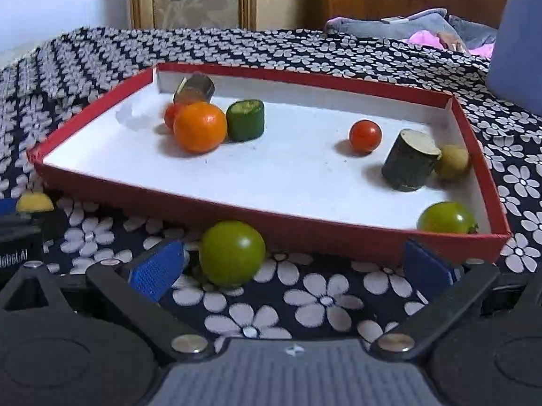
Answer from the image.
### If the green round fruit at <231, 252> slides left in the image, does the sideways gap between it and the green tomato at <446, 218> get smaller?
no

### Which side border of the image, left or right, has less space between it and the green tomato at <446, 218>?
right

